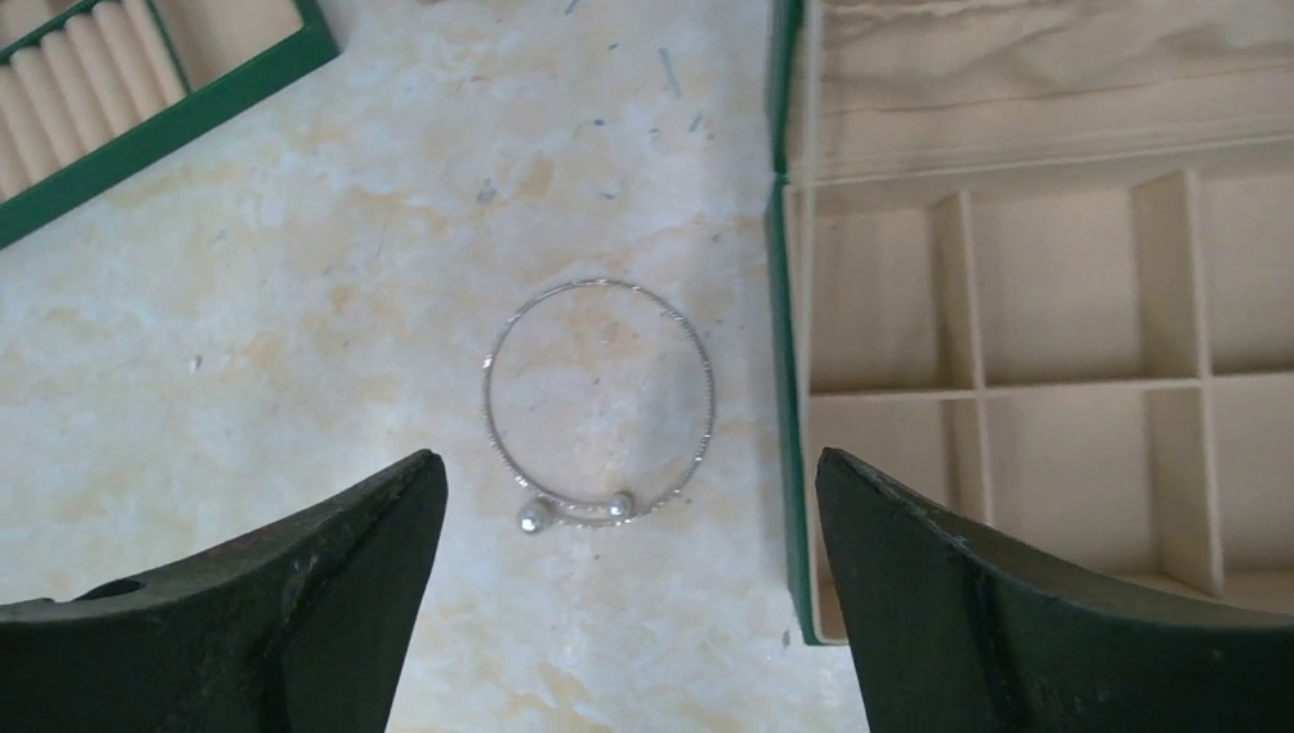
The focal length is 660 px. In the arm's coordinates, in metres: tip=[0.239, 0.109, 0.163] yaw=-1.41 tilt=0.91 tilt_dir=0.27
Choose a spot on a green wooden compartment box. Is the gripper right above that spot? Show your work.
Green wooden compartment box: at (240, 46)
Spot straight below the gripper: (679, 428)
Offset right in the image ≈ -0.216 m
Offset up in the image ≈ 0.183 m
Image right, in the arm's axes = (cos(yaw), sin(yaw)) = (cos(-1.41), sin(-1.41)) = (0.160, -0.987)
Image up, in the arm's axes = (-sin(yaw), cos(yaw)) = (0.987, 0.160)
Move = offset right × image right + offset up × image up = -0.216 × (0.160, -0.987) + 0.183 × (0.987, 0.160) = (0.146, 0.242) m
New position = tip + move = (0.239, 0.109) + (0.146, 0.242) = (0.385, 0.351) m
Length of the move = √(0.146² + 0.242²) = 0.283 m
Lined up (within 0.02 m)? 0.283 ≥ 0.02, so no
